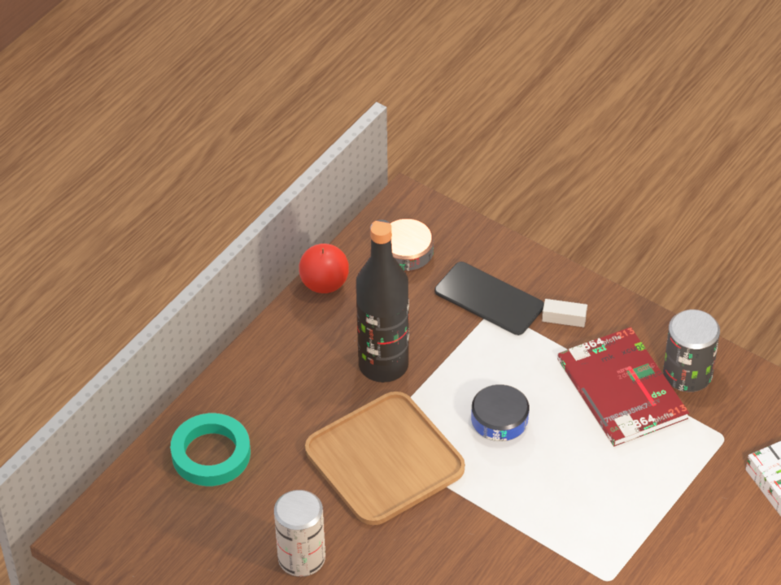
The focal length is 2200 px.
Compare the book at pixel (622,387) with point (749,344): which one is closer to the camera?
book at pixel (622,387)
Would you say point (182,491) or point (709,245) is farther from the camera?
point (709,245)
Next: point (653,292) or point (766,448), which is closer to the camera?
point (766,448)
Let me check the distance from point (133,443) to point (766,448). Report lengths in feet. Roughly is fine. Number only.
3
